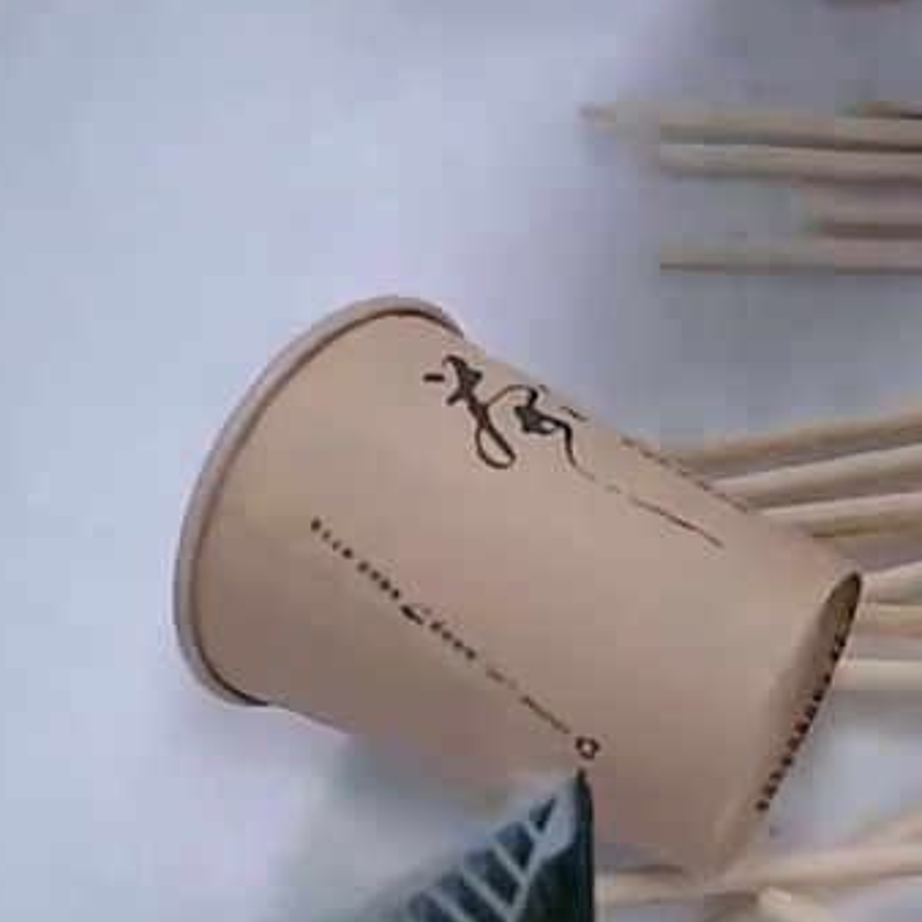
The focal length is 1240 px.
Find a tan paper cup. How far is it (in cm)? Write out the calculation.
Location: (437, 566)
Edges: (425, 759), (595, 420)
Span in pixels = √((595 - 425)² + (759 - 420)²) = 379 px
Real span ≈ 4.9 cm
Depth = focal length · real span / span in pixels = 1240 · 4.9 / 379 = 16.0 cm
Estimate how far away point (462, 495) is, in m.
0.153
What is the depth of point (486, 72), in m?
0.260
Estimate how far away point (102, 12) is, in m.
0.305
